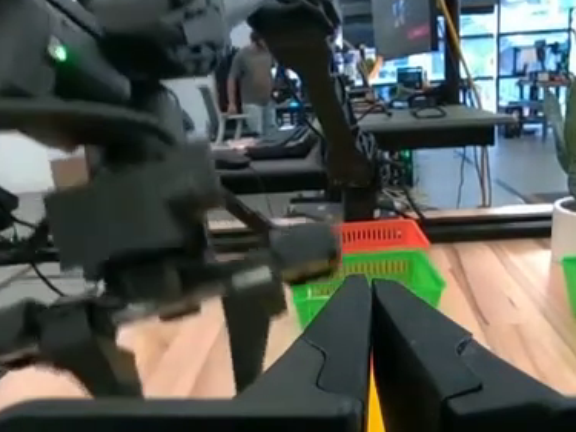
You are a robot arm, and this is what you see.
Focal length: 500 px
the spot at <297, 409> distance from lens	3.5 centimeters
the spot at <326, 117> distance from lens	63.8 centimeters
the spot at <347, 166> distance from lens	70.5 centimeters
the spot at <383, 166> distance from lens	78.5 centimeters
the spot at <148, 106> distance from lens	26.9 centimeters
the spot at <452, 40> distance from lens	129.6 centimeters
